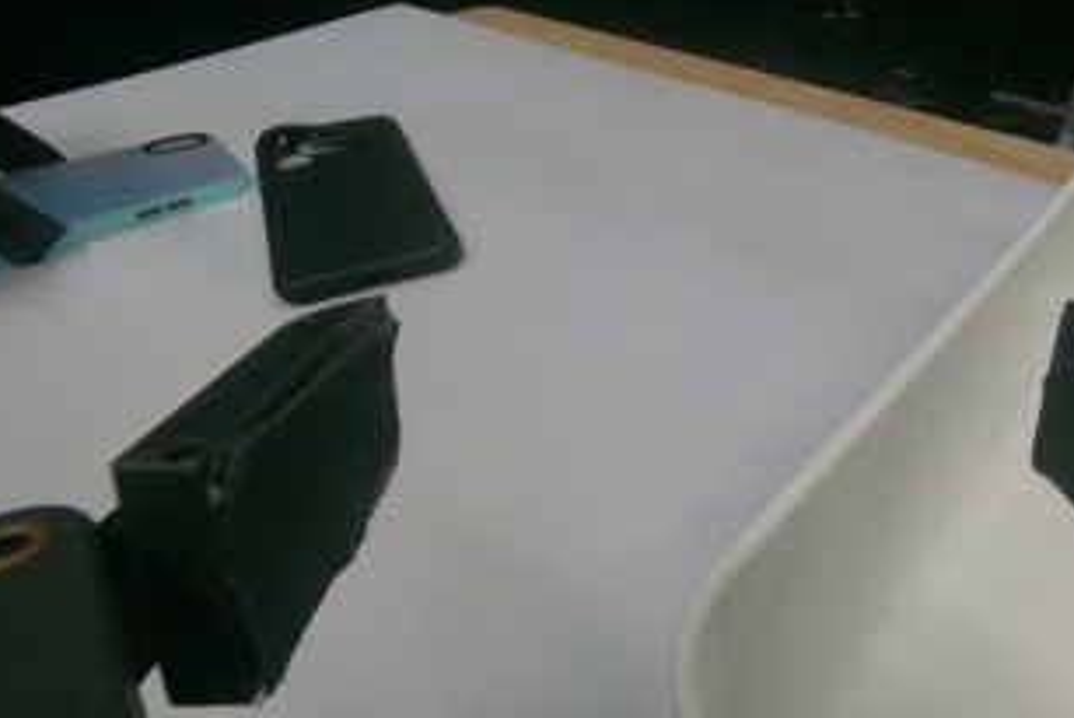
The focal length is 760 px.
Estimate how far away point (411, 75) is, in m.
0.521
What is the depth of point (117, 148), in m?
0.429
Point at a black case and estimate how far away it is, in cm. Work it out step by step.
Pixel: (351, 204)
Endpoints: (269, 221), (429, 182)
Size in the image = sqrt((429 - 269)^2 + (221 - 182)^2) = 165 px
True size: about 7.3 cm
Depth = focal length * true size / size in the image = 760 * 7.3 / 165 = 33.6 cm
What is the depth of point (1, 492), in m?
0.230
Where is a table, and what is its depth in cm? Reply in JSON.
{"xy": [599, 281], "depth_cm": 32.1}
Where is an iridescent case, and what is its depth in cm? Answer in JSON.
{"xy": [124, 176], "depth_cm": 37.7}
